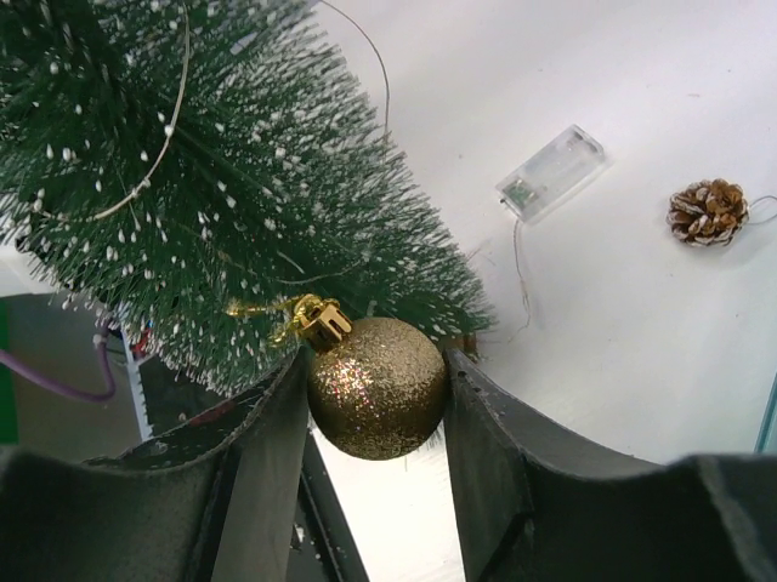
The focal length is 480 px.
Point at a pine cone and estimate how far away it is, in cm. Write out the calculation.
Location: (708, 212)
Opposite edges: (707, 181), (707, 245)
Size in the image = 245 - 181 = 64 px
Physical size ≈ 4.1 cm
Distance from the camera = focal length · physical size / size in the image = 480 · 4.1 / 64 = 30.7 cm
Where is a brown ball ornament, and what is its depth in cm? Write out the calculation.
Location: (379, 382)
Opposite edges: (378, 318), (378, 458)
Size in the image = 458 - 318 = 140 px
Physical size ≈ 4.0 cm
Distance from the camera = focal length · physical size / size in the image = 480 · 4.0 / 140 = 13.7 cm
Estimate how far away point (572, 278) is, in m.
0.341
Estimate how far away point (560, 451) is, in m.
0.075
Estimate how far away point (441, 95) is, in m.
0.438
